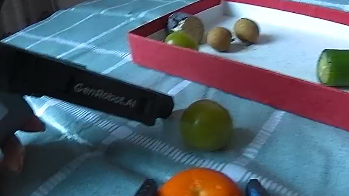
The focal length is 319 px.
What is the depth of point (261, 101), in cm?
25.0
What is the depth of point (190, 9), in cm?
37.7
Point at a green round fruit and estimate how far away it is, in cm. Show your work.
Location: (205, 124)
Endpoints: (179, 127), (233, 123)
Span in pixels = √((233 − 179)² + (127 − 123)²) = 54 px
Physical span ≈ 3.4 cm
Depth = focal length × physical span ÷ span in pixels = 319 × 3.4 ÷ 54 = 20.1 cm
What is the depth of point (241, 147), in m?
0.210
